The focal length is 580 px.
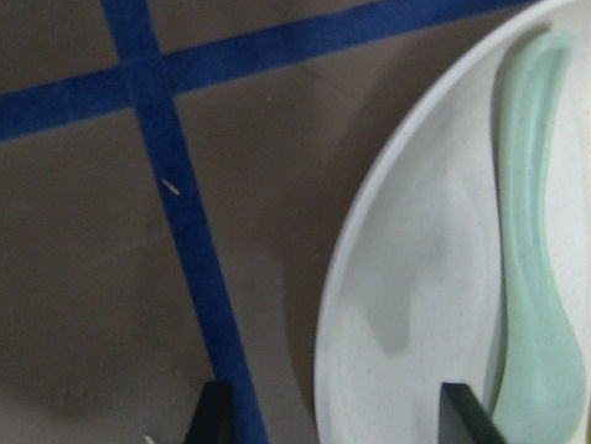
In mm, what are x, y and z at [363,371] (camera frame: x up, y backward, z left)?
(-49, -189, -22)

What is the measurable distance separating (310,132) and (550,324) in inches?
4.27

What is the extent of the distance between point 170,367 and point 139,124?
0.240 feet

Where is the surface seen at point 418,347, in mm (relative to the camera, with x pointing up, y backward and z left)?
(-43, -198, -42)

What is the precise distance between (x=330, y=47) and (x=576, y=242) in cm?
11.2

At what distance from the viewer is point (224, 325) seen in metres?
0.177

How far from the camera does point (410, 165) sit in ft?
0.571

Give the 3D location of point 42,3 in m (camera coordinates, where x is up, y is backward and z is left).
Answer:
(0.053, -0.139, 0.061)

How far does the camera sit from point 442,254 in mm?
194

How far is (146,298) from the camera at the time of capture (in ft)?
0.546

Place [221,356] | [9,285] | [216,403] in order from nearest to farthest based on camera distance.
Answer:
1. [216,403]
2. [9,285]
3. [221,356]

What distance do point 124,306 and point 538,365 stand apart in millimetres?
142

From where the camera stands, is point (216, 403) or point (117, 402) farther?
point (117, 402)

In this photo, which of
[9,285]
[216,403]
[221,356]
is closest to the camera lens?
[216,403]

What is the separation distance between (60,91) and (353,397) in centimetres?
12.7

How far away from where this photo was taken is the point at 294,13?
160 millimetres

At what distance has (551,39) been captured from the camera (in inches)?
6.59

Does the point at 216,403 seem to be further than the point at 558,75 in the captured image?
No

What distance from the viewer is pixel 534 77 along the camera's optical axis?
0.172m

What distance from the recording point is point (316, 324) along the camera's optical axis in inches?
7.47

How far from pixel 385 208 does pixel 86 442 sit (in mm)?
114

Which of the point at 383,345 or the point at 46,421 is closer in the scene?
the point at 46,421

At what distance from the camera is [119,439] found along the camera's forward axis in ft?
0.574
